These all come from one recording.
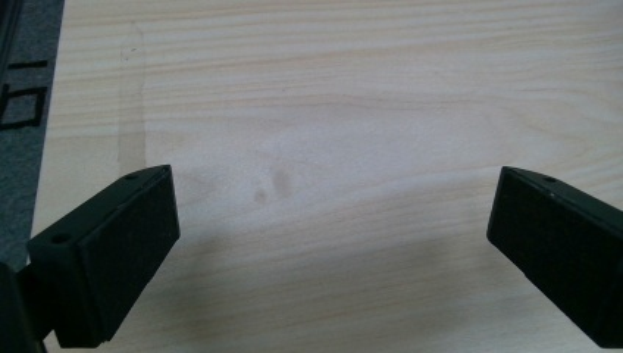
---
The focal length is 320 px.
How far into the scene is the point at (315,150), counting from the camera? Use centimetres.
Approximately 12.1 cm.

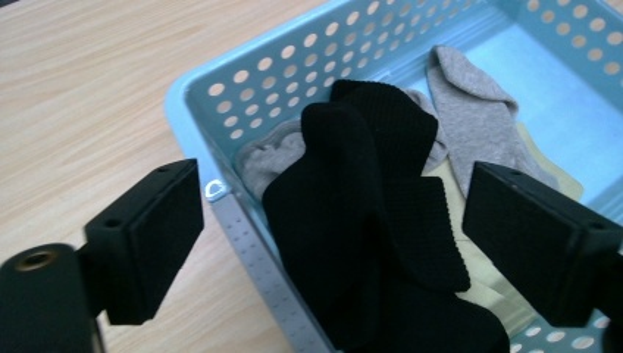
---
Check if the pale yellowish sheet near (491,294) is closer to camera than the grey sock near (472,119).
Yes.

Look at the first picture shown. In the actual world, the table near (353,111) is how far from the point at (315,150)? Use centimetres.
Approximately 2.3 cm.

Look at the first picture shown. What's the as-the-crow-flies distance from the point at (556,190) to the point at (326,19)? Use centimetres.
Approximately 11.4 cm.

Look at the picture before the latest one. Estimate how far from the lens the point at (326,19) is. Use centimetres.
Approximately 14.4 cm.

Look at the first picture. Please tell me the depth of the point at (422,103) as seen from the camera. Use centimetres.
Approximately 13.0 cm.

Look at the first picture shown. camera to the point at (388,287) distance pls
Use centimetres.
Approximately 10.4 cm.

